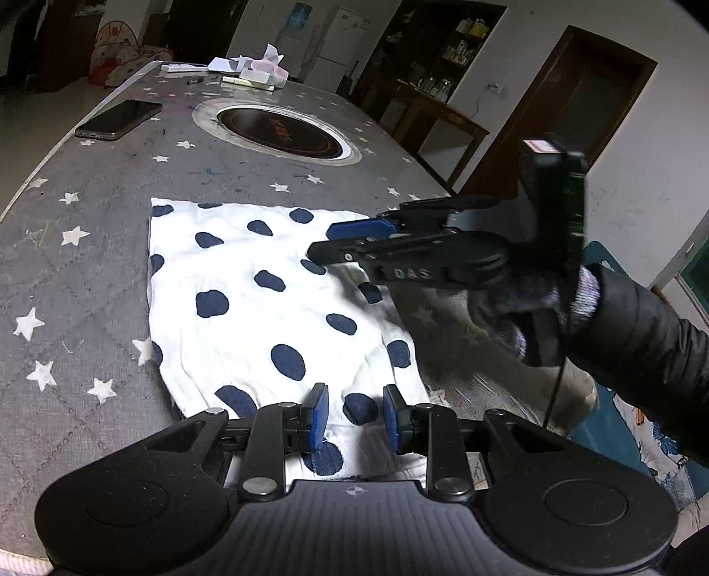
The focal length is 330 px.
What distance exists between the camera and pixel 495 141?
2.264 metres

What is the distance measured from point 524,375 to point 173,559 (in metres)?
0.357

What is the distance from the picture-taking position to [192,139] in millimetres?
364

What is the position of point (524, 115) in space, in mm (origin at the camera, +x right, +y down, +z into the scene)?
(1323, -1545, 2010)

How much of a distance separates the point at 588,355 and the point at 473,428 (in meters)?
0.203

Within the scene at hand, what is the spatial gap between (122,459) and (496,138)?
9.494 ft

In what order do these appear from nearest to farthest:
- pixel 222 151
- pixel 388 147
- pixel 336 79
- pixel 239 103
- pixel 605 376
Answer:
pixel 605 376, pixel 222 151, pixel 239 103, pixel 388 147, pixel 336 79

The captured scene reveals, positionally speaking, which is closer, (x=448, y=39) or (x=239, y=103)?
(x=239, y=103)

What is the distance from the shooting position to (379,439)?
16.1cm

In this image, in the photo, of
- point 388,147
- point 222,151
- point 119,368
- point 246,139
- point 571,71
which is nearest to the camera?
point 119,368

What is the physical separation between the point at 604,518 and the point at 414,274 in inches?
6.53

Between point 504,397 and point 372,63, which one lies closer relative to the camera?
point 504,397

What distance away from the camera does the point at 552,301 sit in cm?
19.8

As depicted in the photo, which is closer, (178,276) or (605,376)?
(178,276)

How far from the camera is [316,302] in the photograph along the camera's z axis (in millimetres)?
211

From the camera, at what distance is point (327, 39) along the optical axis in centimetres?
323.2

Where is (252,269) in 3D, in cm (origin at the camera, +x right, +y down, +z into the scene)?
(-6.7, -2.7, 20.4)

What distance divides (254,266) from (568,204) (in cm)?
19.2

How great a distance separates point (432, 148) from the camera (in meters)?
2.928

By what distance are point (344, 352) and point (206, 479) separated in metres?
0.133

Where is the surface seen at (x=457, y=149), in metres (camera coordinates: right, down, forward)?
(0.914, -1.474, 2.654)

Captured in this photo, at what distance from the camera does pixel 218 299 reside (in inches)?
6.71

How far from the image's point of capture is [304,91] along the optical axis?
2.769 feet
